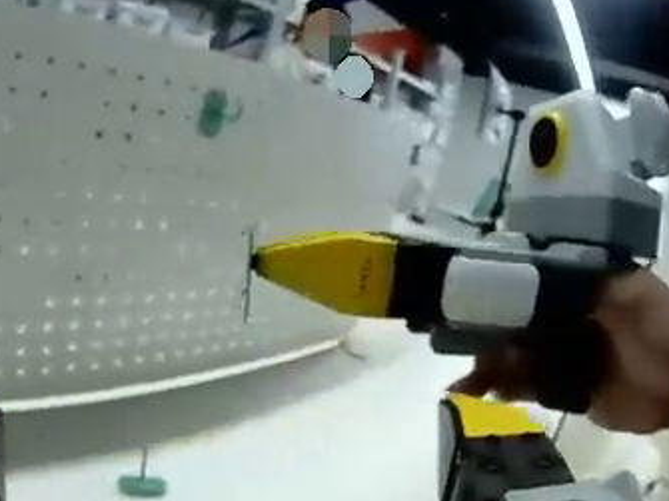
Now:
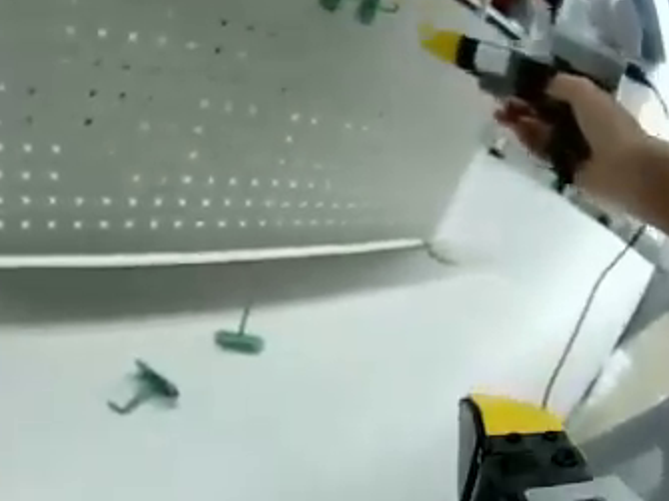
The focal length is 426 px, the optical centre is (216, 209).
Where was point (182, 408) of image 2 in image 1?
out of view
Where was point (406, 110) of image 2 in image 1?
[305, 222]
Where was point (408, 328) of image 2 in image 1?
[324, 443]
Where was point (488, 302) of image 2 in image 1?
[411, 395]
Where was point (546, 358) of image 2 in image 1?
hidden
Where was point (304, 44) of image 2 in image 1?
[187, 175]
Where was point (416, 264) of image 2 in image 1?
[331, 368]
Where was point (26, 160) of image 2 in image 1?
out of view
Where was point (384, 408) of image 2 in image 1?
out of view
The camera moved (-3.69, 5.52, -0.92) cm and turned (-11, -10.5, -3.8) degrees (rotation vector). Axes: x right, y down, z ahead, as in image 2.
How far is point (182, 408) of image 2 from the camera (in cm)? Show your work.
Match in image 1: out of view, so can't triangulate
Depth ≈ 29.9 cm
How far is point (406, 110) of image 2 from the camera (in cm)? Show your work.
Match in image 1: (305, 222)
Lens distortion: too large to triangulate
Depth ≈ 48.6 cm
